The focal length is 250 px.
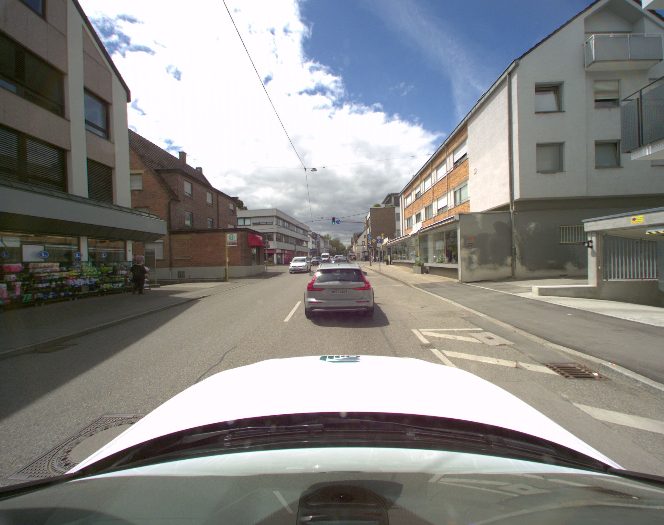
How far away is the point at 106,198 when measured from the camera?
11.7 m

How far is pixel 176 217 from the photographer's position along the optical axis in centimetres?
2262

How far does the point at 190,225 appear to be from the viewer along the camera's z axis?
24725mm

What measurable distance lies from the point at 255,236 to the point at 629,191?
78.4 feet

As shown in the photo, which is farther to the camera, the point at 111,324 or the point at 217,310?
the point at 217,310

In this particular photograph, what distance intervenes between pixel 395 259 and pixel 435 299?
77.6 feet

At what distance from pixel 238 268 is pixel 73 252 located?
38.0 ft

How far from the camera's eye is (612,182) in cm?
1156

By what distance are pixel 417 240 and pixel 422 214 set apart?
4.08 m

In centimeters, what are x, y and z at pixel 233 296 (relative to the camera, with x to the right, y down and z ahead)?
(-463, 157, 1117)

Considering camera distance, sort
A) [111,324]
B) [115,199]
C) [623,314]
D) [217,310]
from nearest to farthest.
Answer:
[623,314], [111,324], [217,310], [115,199]

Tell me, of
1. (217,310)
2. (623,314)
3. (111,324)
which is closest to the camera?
(623,314)

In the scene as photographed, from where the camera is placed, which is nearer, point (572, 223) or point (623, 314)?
point (623, 314)

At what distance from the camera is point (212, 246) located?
2169 centimetres

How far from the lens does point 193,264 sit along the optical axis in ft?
71.6

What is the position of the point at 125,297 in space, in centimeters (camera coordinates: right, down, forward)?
(-900, 153, 1058)

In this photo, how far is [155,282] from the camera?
59.4 feet

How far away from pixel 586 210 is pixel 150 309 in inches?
756

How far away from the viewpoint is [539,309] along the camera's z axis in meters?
6.52

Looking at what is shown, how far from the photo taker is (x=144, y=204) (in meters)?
21.9

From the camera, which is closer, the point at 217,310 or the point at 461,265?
the point at 217,310

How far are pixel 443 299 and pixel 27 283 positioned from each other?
14072mm

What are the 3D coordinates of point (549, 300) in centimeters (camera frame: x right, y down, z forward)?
(634, 115, 742)
